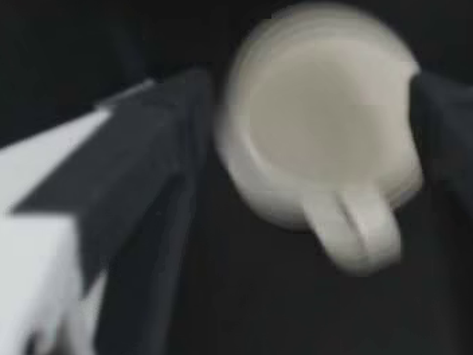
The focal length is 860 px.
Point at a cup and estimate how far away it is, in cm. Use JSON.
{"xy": [315, 116], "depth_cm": 41.7}
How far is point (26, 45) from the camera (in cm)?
39.3
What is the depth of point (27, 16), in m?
0.40
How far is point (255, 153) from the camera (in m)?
0.40
